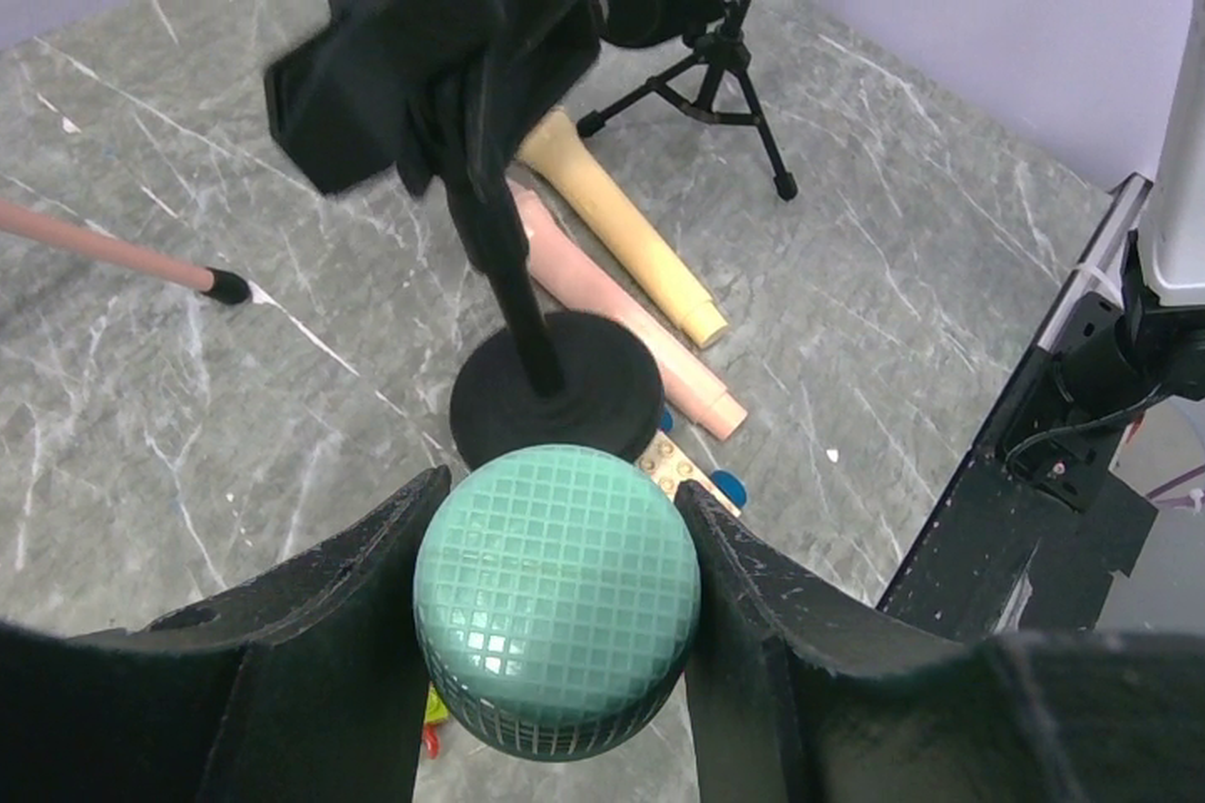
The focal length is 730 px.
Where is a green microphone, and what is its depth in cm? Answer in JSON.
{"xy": [554, 567], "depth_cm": 9.0}
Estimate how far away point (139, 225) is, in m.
0.469
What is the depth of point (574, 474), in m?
0.096
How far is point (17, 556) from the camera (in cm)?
36.7
